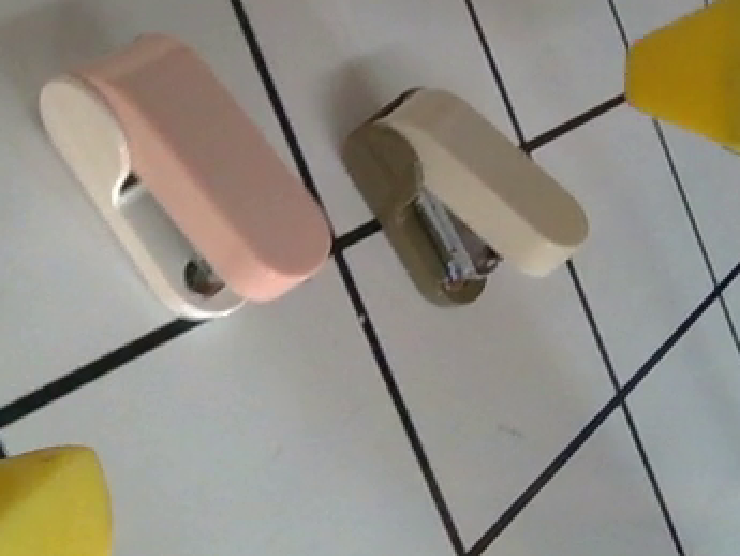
At its longest, the pink stapler @ (219, 228) measures roughly 0.06 m.
The camera sees the pink stapler @ (219, 228) at a depth of 0.17 m.
The cream stapler @ (460, 198) has a depth from the camera of 0.24 m.
The breadth of the pink stapler @ (219, 228) is about 0.04 m.
In reality, the cream stapler @ (460, 198) is 0.05 m wide.
